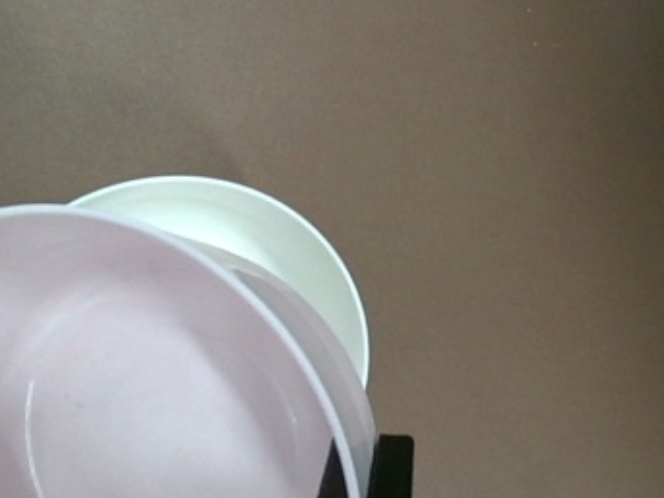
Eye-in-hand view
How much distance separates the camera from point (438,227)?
It's 12 inches away.
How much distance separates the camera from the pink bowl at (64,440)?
It's 8 inches away.
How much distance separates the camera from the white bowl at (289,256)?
It's 10 inches away.
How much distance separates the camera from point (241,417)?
It's 8 inches away.
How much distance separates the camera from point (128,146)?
It's 10 inches away.
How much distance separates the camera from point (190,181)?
It's 9 inches away.
